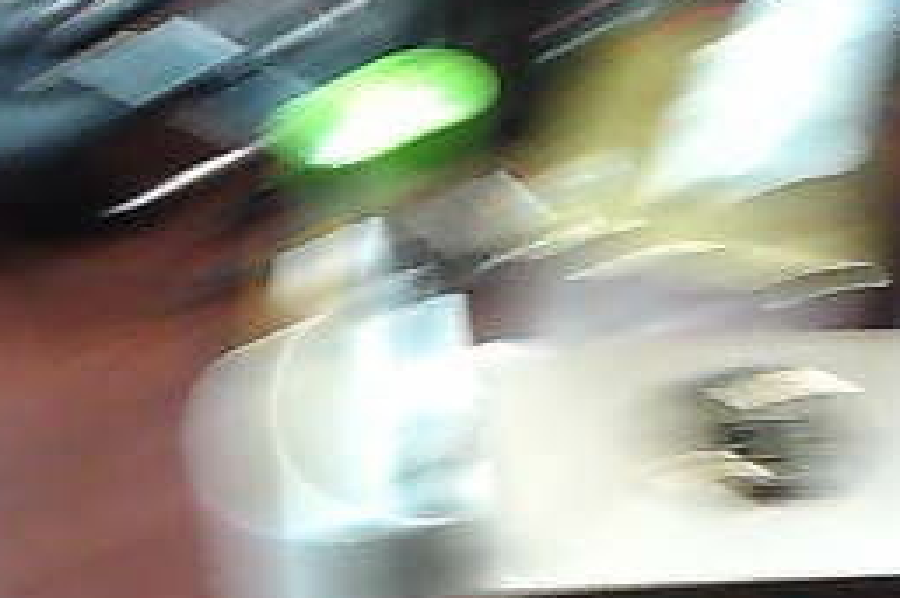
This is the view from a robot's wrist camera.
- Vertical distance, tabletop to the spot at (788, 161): 3.9 inches
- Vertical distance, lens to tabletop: 13.7 inches
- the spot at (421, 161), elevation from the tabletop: 2.5 inches
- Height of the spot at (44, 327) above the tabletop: 0.0 inches
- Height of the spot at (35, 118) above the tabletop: 1.9 inches
